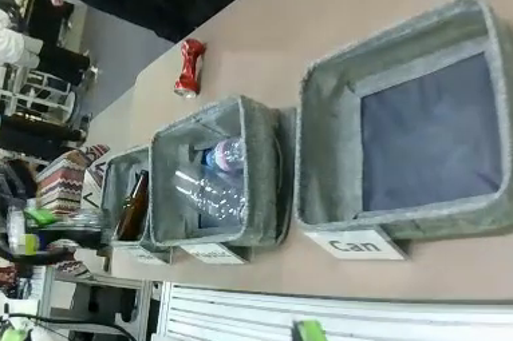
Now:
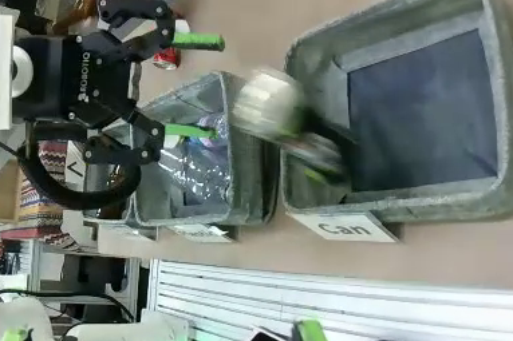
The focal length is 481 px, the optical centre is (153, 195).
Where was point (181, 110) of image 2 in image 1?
[199, 134]
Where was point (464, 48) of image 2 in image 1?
[471, 72]
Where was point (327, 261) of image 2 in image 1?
[337, 279]
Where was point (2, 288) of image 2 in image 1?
[12, 312]
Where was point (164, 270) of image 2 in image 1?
[175, 296]
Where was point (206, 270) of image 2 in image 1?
[218, 296]
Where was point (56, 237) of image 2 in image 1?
[69, 264]
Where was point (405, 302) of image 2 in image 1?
[412, 324]
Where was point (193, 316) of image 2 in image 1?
out of view
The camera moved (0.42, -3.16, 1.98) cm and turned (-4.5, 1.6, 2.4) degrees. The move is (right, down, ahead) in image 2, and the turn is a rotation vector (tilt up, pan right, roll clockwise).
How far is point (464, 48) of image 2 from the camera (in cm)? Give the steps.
Same point in image 1: (471, 72)
Lens distortion: too large to triangulate
Estimated depth ≈ 42.7 cm
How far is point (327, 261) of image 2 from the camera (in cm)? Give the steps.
Same point in image 1: (337, 279)
Lens distortion: too large to triangulate
Estimated depth ≈ 59.3 cm
